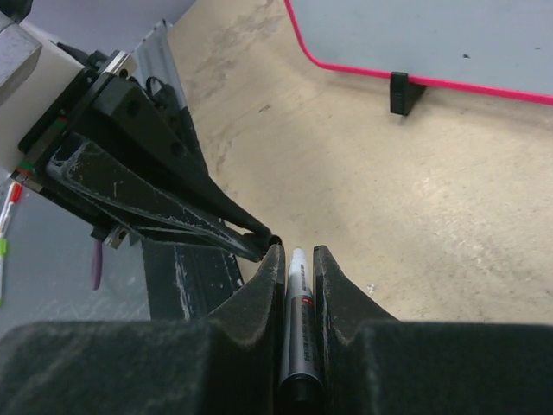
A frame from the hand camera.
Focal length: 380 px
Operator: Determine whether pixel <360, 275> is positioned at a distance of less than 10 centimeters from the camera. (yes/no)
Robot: No.
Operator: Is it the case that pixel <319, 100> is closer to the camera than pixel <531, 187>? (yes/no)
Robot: No.
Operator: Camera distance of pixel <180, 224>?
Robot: 21.2 centimeters.
